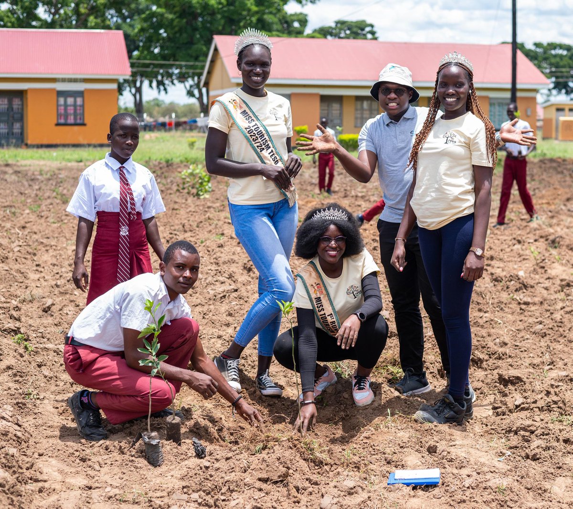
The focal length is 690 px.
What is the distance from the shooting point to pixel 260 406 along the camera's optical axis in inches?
173

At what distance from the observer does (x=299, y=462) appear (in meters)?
3.58

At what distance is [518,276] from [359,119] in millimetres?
23557

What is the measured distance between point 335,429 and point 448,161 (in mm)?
1728

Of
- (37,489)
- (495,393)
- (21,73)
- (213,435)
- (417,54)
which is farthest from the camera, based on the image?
(417,54)

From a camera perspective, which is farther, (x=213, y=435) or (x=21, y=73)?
(x=21, y=73)

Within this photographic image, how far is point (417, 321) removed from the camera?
4.57 m

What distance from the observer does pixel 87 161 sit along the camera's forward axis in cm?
1712

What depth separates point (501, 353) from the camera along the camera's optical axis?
536 centimetres

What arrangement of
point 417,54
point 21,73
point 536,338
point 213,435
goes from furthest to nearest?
point 417,54 → point 21,73 → point 536,338 → point 213,435

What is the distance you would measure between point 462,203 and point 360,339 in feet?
3.55

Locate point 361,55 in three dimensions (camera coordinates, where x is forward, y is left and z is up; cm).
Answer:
(3022, -331, 875)

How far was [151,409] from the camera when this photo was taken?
12.6 feet

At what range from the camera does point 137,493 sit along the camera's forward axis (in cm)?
325

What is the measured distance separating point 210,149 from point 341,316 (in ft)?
4.34

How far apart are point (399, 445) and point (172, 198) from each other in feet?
27.2

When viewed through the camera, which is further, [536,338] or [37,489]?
[536,338]

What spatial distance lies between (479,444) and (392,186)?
5.40ft

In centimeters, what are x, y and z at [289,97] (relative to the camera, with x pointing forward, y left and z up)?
(2883, -13, 658)

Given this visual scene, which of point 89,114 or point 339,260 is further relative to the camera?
point 89,114

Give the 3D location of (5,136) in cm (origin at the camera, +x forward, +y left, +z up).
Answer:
(2536, 1036, 435)

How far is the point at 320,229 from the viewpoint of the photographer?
421 centimetres

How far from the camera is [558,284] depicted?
696cm
